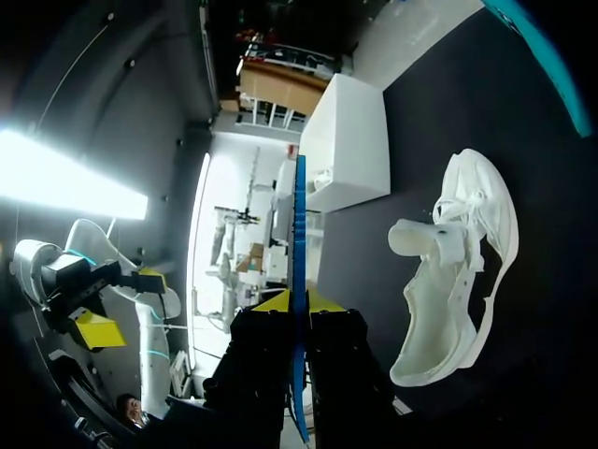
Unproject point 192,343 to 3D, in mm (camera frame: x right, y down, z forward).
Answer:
(-2873, 3265, 3917)

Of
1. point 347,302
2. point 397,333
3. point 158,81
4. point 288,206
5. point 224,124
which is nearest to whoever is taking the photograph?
point 397,333

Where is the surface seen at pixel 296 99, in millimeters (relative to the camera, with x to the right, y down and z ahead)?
(-68, -2155, 3067)

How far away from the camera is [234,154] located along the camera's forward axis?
15.188 ft

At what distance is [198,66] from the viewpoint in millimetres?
2730

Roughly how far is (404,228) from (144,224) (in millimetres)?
4299

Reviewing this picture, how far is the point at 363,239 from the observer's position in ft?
1.586

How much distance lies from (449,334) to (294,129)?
5.274m

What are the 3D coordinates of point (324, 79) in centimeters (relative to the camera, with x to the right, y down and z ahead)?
(41.6, -240.8, 276.0)

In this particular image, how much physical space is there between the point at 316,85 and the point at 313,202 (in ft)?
10.170

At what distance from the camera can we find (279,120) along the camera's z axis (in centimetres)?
478.5

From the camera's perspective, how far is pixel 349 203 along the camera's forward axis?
540mm

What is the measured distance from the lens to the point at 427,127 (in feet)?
0.936

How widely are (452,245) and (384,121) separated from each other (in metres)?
0.411

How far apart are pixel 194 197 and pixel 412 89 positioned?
485.5 cm

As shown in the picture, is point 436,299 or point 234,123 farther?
point 234,123

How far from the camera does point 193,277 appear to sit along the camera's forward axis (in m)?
4.215

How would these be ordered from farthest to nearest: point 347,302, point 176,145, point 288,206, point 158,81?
point 176,145 → point 158,81 → point 288,206 → point 347,302

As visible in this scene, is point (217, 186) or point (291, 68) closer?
point (291, 68)

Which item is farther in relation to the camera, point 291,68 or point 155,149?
point 155,149

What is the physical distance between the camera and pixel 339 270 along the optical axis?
585 mm

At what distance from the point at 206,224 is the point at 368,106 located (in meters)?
4.676

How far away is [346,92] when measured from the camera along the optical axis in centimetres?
39.2
